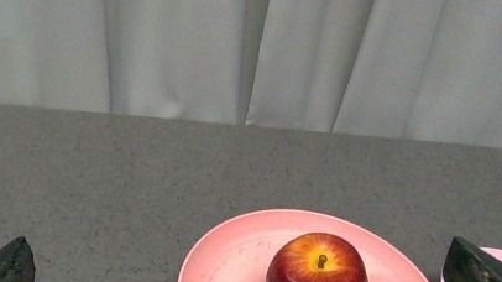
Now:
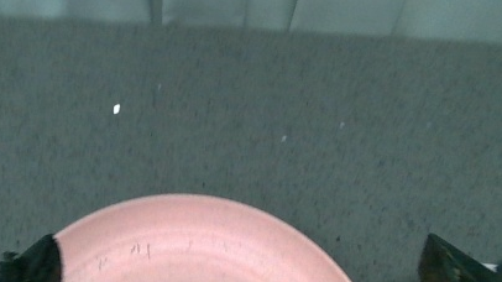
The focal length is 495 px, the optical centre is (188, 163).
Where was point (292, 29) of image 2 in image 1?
[334, 131]
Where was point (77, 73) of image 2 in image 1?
[194, 150]
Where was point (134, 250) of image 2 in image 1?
[259, 244]
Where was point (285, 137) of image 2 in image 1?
[341, 191]
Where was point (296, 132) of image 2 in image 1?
[348, 189]
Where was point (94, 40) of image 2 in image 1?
[201, 132]
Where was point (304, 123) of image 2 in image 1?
[352, 184]
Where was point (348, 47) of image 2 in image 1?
[373, 143]
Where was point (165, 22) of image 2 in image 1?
[247, 124]
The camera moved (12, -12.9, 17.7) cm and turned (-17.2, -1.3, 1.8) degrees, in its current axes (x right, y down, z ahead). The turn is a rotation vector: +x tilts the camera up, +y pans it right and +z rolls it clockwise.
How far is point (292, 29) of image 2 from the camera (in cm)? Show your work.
Same point in image 1: (334, 131)
Lens distortion: small
Without the rotation = (334, 131) rotated by (17.2, 1.3, -1.8) degrees = (353, -32)
Disparity in x = 353 - 292 = 61 px
Pixels from centre = 353 - 188 = 165 px
Depth = (focal length * move right - pixels from centre * move ahead) / disparity = (495 * 12 - 165 * 17.7) / 61 = (5940 - 2920.5) / 61 = 3019.5 / 61 = 49.5 cm
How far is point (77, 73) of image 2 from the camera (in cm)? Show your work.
Same point in image 1: (194, 150)
Lens distortion: small
Without the rotation = (194, 150) rotated by (17.2, 1.3, -1.8) degrees = (203, -5)
Disparity in x = 203 - 77 = 126 px
Pixels from centre = 203 - 188 = 15 px
Depth = (focal length * move right - pixels from centre * move ahead) / disparity = (495 * 12 - 15 * 17.7) / 126 = (5940 - 265.5) / 126 = 5674.5 / 126 = 45.0 cm
